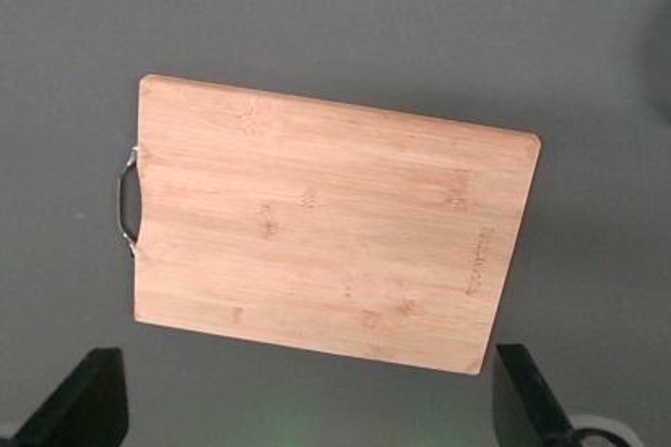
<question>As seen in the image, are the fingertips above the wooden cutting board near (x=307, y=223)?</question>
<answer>no</answer>
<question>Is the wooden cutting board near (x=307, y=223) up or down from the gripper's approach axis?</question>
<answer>down</answer>
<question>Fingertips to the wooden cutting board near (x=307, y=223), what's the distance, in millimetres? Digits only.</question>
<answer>382</answer>
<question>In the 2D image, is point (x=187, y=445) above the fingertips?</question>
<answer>no</answer>
